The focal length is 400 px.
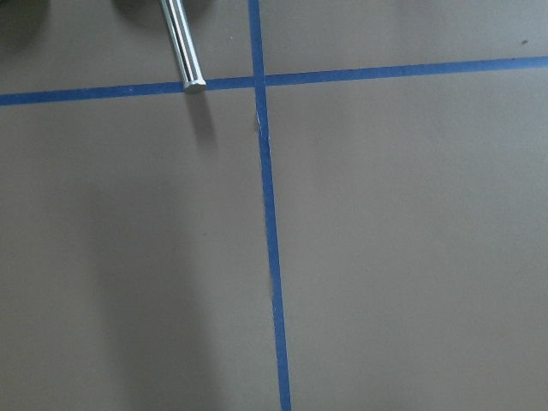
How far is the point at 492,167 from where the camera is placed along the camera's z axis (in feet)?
1.258

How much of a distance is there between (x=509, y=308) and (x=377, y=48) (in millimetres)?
285

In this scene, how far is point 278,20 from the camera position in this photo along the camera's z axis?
0.367 m

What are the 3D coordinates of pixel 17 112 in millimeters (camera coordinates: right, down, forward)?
(-233, -83, 357)

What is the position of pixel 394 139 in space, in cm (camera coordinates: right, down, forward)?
(11.4, -6.1, 37.7)

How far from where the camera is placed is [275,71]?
1.209 ft

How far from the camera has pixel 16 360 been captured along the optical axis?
367mm

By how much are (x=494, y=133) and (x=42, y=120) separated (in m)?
0.424

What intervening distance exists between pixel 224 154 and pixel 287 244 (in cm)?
10.3

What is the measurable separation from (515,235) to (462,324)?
10.1 centimetres

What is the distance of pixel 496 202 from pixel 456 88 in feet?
0.383

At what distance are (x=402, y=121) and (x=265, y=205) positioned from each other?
154 millimetres

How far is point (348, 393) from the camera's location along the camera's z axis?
0.385 metres

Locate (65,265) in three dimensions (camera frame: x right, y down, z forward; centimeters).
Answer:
(-19.4, 5.7, 36.6)

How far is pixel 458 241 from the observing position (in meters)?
0.385

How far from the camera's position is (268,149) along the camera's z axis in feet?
1.218

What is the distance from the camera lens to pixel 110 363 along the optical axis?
1.220 ft

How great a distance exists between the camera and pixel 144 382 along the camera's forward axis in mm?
374
